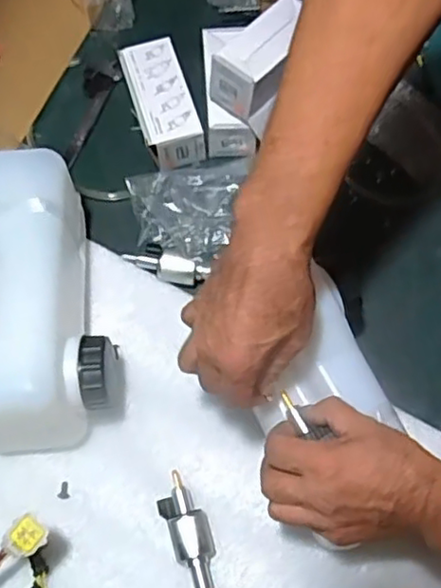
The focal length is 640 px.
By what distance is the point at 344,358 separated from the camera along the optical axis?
1.750 ft

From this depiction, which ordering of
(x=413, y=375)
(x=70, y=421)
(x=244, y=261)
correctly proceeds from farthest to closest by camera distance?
(x=413, y=375)
(x=70, y=421)
(x=244, y=261)

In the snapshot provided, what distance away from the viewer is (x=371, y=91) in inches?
14.97

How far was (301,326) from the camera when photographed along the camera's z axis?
0.454 meters

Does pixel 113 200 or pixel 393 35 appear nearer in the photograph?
pixel 393 35

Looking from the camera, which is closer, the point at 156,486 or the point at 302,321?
the point at 302,321

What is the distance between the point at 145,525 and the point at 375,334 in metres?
0.300

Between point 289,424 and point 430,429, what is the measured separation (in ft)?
0.635

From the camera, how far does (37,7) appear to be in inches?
30.12

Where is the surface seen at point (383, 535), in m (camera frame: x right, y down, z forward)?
(0.120, 0.178, 0.459)

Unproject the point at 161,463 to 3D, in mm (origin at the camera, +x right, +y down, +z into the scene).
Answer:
(-57, 163, 615)

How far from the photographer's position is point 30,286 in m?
0.566

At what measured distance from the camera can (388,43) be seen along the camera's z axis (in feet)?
1.219

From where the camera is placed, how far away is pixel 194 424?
2.054ft

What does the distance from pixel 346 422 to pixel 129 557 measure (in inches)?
9.97

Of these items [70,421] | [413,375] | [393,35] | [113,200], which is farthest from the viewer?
[113,200]

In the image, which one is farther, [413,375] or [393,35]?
[413,375]

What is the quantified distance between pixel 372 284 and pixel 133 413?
0.937 ft

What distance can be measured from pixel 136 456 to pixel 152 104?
0.373 m

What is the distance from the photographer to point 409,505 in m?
0.441

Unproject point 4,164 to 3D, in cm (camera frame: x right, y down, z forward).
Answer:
(-19.6, -11.7, 60.9)

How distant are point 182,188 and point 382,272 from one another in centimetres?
23.4

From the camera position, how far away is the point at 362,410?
20.11 inches
